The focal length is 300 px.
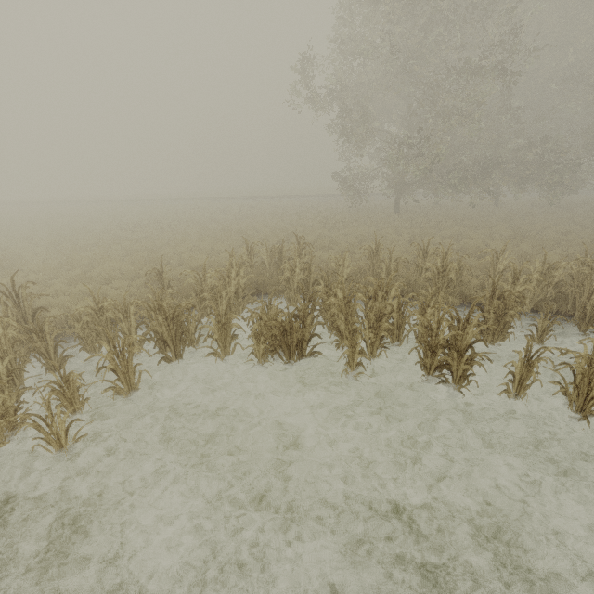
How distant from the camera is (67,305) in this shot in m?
8.80

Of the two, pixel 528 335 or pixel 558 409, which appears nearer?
pixel 558 409

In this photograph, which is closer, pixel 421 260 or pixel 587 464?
pixel 587 464

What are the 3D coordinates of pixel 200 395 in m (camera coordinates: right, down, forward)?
(-2.02, 2.08, 6.24)

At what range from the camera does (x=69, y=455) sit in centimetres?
475

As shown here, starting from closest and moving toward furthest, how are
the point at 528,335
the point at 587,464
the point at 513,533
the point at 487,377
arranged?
the point at 513,533 < the point at 587,464 < the point at 487,377 < the point at 528,335

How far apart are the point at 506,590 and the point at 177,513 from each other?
4.18 metres

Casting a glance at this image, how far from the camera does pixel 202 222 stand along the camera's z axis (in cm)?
2177

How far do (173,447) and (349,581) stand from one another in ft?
10.9

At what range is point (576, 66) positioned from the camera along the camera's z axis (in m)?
19.0

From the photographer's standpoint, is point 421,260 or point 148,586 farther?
point 421,260

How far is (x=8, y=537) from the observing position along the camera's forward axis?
3922mm

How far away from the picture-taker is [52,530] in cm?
401

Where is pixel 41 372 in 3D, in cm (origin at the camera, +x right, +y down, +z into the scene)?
(-571, 169, 663)

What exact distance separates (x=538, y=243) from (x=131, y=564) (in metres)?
17.6

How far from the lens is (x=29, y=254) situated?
13.9 metres

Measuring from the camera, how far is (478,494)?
14.3ft

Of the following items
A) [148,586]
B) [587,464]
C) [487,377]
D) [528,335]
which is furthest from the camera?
[528,335]

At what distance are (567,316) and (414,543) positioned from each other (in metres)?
7.81
